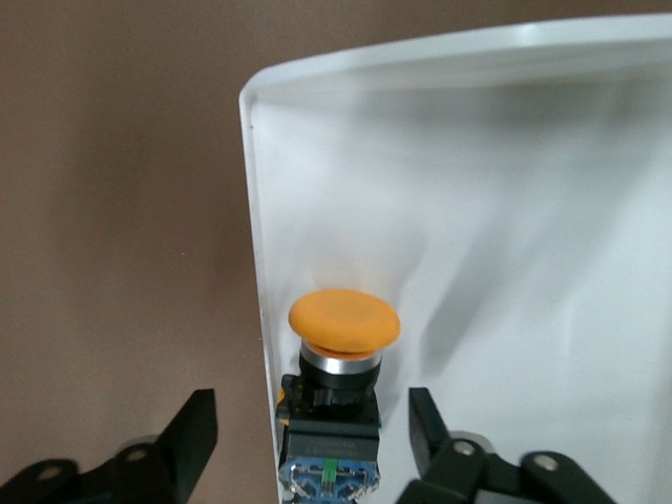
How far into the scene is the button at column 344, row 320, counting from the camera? Close to 13.8 cm.
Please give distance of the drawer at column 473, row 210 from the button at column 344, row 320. 6.3 cm
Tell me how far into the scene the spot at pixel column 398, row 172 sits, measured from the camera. Looks like 14.6 cm.
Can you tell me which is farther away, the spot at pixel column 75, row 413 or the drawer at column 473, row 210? The spot at pixel column 75, row 413 is deeper.
